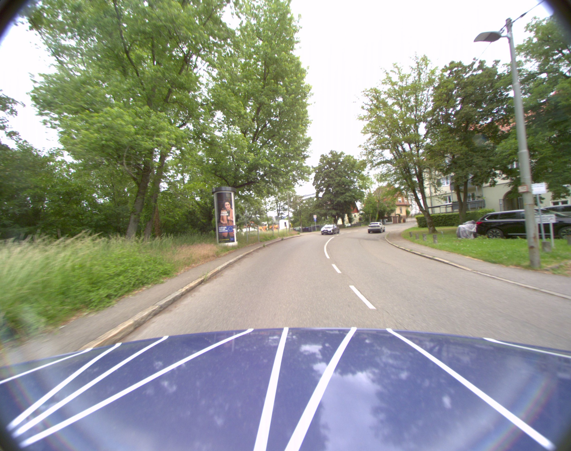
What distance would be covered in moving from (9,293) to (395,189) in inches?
881

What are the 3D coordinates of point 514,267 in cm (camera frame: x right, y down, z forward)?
(722, 127, 636)

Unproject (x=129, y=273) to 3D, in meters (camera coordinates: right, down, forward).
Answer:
(-3.99, 1.16, 5.10)

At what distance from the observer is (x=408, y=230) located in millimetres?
26526

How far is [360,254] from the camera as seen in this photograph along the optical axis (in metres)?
11.2

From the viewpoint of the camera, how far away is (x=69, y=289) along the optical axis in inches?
149

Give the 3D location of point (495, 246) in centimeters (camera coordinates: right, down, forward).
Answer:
(1004, 93, 966)

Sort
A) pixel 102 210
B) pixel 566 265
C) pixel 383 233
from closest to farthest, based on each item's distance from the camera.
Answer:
pixel 566 265
pixel 102 210
pixel 383 233

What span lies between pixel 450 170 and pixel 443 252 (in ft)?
50.6

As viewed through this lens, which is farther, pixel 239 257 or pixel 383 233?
pixel 383 233

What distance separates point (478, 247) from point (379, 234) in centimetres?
1544

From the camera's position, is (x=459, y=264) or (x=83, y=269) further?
(x=459, y=264)

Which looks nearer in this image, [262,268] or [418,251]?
[262,268]

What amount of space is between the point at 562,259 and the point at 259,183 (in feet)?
47.5

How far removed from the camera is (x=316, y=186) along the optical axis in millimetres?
42212

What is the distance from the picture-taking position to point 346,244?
1607 cm

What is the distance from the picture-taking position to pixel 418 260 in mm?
8962

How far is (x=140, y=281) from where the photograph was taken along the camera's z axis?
5255mm

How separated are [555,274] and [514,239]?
871cm

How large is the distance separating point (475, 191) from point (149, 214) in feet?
133

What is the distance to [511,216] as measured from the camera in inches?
491

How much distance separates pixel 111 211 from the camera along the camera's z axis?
17.4 metres

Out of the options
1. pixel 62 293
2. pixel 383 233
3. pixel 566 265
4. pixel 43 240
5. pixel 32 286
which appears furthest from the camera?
pixel 383 233
